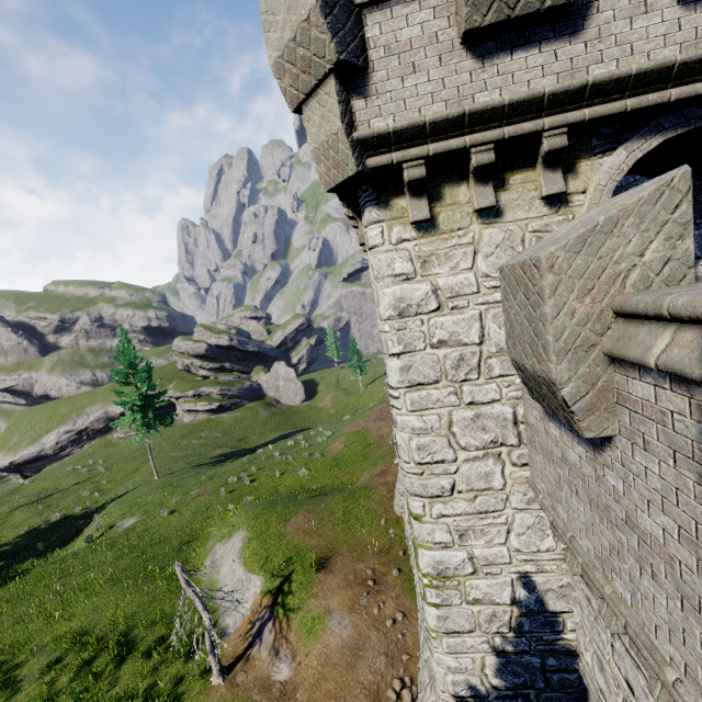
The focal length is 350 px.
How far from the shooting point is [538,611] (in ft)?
21.3

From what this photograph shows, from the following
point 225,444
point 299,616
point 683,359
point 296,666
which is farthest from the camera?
point 225,444

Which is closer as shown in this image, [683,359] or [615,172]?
[683,359]

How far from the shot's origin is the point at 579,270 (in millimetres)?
3113

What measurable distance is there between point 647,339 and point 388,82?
476 cm

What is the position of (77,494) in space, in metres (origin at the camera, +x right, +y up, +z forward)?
(-29.21, -15.28, 37.47)

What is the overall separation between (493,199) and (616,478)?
4094mm

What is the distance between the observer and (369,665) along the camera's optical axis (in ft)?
36.8

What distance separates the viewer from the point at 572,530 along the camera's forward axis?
4.67 m

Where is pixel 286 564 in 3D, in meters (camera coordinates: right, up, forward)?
(-2.79, -9.27, 15.25)

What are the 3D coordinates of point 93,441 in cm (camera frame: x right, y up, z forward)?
(-4152, -1461, 5666)

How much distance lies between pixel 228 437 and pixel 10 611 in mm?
32840

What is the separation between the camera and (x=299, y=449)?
33625mm

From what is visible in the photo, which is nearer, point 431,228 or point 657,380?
point 657,380

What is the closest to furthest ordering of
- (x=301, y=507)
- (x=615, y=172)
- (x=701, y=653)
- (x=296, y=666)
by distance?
(x=701, y=653)
(x=615, y=172)
(x=296, y=666)
(x=301, y=507)

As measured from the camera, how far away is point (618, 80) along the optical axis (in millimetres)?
4680

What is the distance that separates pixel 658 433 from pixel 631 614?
2.15m

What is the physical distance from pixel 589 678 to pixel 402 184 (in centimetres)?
905

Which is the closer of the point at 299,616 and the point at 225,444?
the point at 299,616

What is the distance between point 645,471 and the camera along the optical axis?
2.96 m

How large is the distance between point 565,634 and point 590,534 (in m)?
4.04

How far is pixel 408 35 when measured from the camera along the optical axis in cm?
492

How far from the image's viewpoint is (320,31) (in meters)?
4.65
